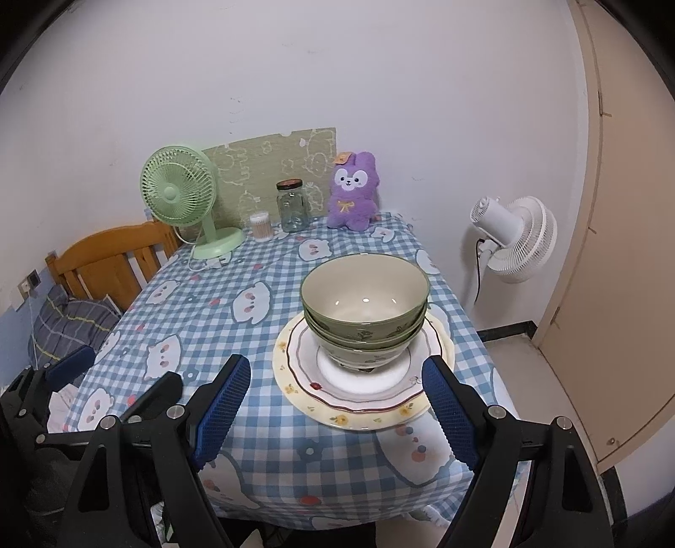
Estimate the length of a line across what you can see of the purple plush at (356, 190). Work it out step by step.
Real size ≈ 11.8 cm
Edges: (330, 188), (374, 192)
Size in pixels = √((374 - 330)² + (192 - 188)²) = 44 px
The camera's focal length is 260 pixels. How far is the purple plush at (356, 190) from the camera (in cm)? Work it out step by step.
Distance from the camera = focal length × real size / size in pixels = 260 × 11.8 / 44 = 69.7 cm
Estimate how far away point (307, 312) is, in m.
0.244
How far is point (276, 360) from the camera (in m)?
0.290
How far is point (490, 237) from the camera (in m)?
0.669
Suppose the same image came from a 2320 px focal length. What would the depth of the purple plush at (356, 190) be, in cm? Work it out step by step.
Distance from the camera = focal length × real size / size in pixels = 2320 × 11.8 / 44 = 622.2 cm
